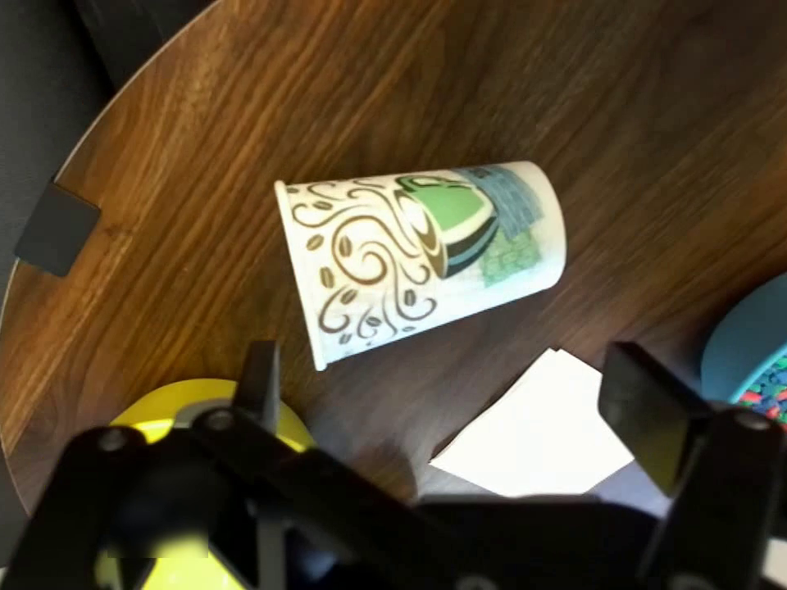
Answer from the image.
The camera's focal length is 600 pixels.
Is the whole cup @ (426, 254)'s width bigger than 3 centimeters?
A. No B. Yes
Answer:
B
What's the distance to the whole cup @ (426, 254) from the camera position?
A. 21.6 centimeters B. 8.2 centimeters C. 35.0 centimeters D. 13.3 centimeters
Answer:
A
